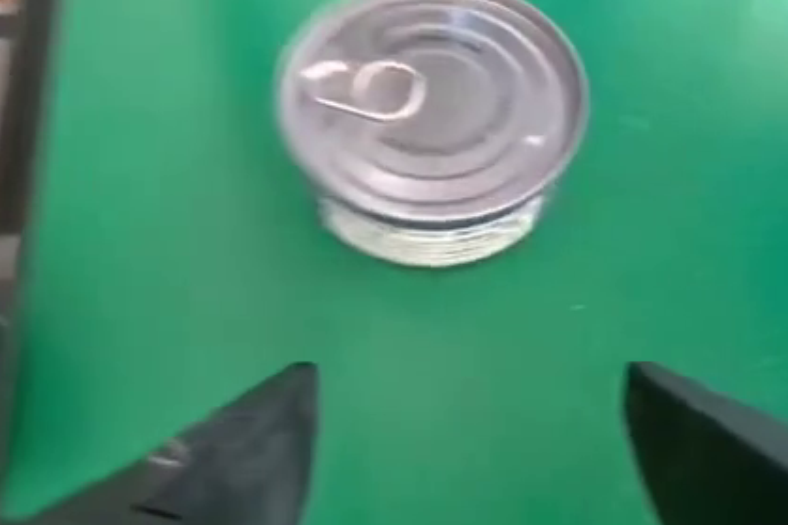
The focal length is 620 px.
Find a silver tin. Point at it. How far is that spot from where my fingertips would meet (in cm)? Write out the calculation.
Where the fingertips would meet: pixel (487, 398), depth ≈ 10.9 cm
Silver tin: pixel (433, 95), depth ≈ 17.2 cm
Forward = object depth − fingertip depth = 17.2 − 10.9 = 6.3 cm
Right of the fingertips ≈ -0.9 cm
Down from the fingertips ≈ -7.4 cm
Distance = √(forward² + right² + down²) = √(6.3² + (-0.9)² + (-7.4)²) = 9.8 cm
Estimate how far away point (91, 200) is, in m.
0.201
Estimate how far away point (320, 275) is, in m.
0.191
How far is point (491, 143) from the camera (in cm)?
16.7
